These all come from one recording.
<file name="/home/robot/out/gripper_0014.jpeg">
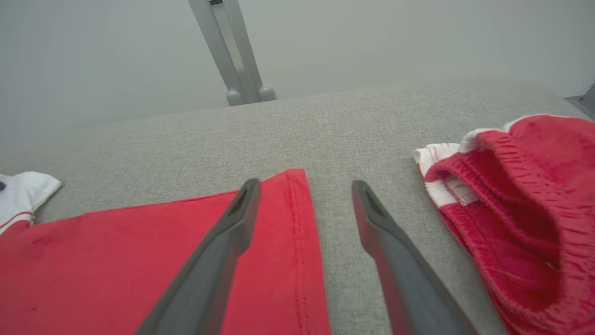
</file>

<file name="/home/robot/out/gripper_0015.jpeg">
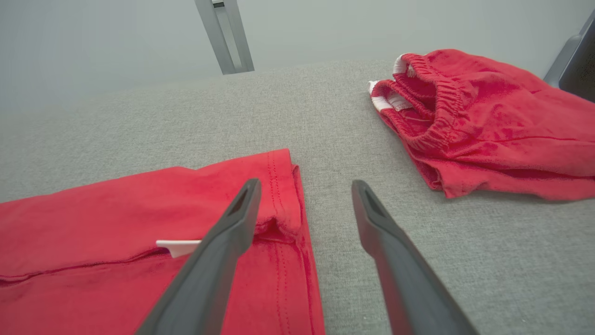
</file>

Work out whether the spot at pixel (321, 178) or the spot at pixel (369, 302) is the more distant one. the spot at pixel (321, 178)
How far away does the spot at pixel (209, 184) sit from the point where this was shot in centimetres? 17.6 cm
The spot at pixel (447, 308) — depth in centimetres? 5.6 cm
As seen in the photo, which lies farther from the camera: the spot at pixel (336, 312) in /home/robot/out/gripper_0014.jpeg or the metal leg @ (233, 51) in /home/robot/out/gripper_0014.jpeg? the metal leg @ (233, 51) in /home/robot/out/gripper_0014.jpeg
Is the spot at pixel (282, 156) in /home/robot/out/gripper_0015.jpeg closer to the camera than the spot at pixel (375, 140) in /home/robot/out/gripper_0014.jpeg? yes
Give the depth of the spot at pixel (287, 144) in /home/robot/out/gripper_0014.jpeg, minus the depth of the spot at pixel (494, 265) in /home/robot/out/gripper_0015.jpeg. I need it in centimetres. 9.9 cm
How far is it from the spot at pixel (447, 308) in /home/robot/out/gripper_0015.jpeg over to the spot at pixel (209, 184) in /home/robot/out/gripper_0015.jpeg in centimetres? 16.1 cm
